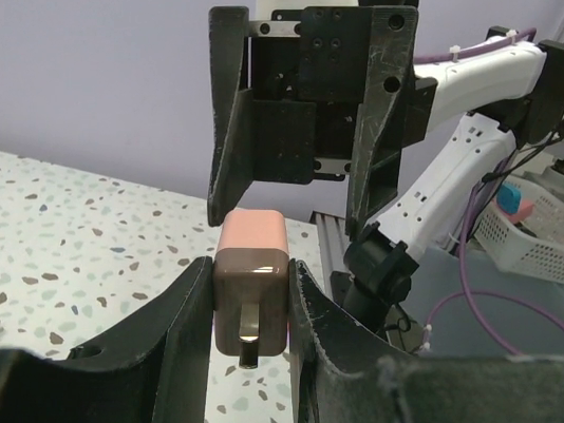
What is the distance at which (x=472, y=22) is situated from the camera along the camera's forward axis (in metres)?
0.676

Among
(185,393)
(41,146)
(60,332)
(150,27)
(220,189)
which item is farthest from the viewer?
(41,146)

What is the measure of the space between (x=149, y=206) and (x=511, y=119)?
575 millimetres

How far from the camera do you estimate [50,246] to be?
582 millimetres

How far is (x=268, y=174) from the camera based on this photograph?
0.250m

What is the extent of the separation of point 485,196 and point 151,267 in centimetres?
61.4

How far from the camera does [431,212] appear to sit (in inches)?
20.20

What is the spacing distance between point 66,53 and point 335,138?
2.193 ft

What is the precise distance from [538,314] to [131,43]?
2.866 feet

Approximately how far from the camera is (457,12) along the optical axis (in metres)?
0.668

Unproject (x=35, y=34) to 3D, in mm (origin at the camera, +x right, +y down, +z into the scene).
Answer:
(-431, -310, 694)

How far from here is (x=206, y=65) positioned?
721 mm

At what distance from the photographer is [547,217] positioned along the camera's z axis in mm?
1008

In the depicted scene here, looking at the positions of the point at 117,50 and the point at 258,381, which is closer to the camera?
the point at 258,381

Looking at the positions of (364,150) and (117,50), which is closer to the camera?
(364,150)

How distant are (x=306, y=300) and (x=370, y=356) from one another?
34mm

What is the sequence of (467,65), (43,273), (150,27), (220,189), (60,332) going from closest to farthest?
(220,189) < (467,65) < (60,332) < (43,273) < (150,27)

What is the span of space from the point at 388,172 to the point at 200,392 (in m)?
0.162

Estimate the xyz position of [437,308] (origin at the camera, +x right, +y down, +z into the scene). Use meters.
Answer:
(0.257, 0.160, 0.687)

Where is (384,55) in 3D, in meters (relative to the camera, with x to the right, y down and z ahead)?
(0.051, -0.078, 0.202)

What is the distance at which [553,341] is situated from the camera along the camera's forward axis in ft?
2.288

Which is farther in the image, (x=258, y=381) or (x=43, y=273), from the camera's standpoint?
(x=43, y=273)

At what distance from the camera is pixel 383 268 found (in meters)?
0.518
